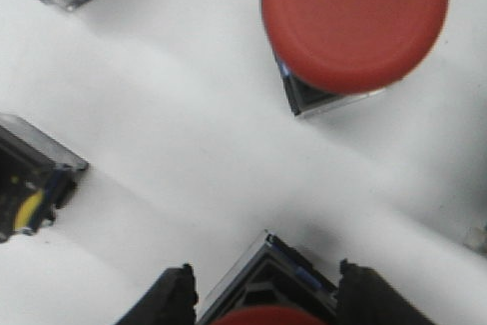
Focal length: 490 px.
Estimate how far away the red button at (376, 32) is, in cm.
10.0
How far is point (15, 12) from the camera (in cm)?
18.3
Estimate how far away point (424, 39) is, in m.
0.10
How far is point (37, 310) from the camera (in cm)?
19.0
